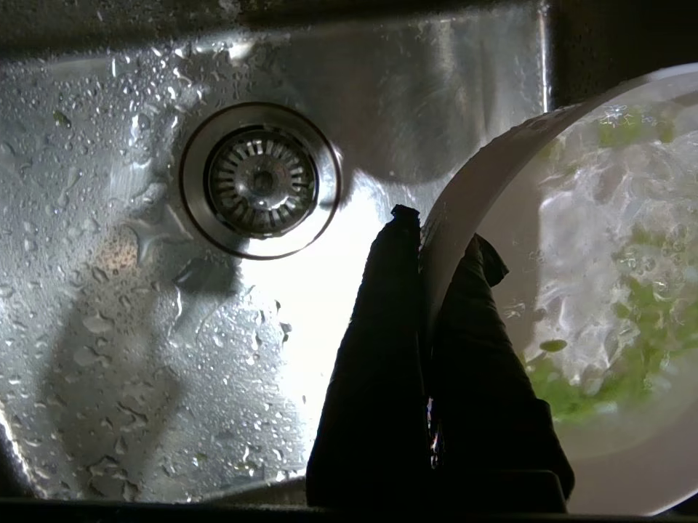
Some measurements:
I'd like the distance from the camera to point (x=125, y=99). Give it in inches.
~13.5 in
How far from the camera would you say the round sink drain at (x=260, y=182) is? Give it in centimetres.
~37.9 cm
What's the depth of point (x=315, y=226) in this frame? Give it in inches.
~15.5 in
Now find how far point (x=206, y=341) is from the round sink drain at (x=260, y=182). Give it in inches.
~5.6 in
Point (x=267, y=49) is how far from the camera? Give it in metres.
~0.349 m
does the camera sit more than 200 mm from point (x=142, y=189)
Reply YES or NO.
YES
